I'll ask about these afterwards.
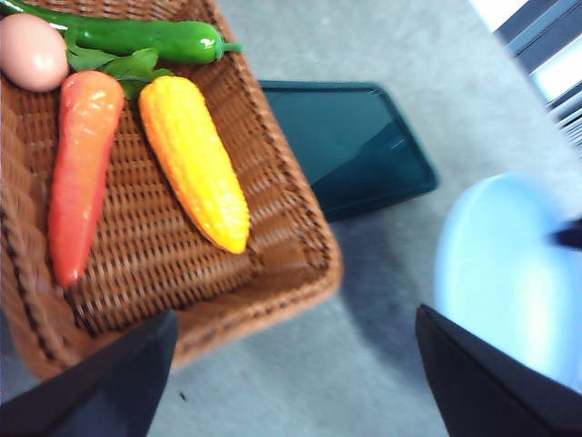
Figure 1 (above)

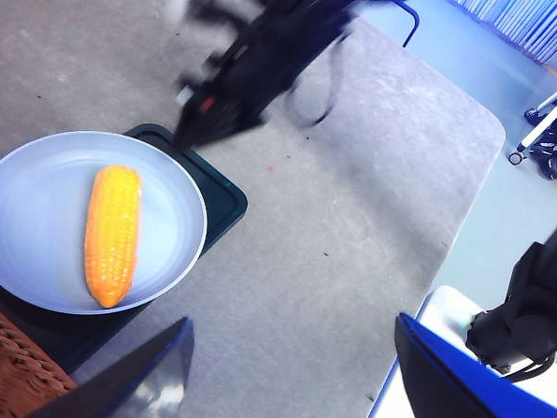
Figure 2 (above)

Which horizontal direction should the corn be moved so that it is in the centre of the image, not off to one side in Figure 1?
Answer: right
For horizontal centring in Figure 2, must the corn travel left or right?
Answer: right
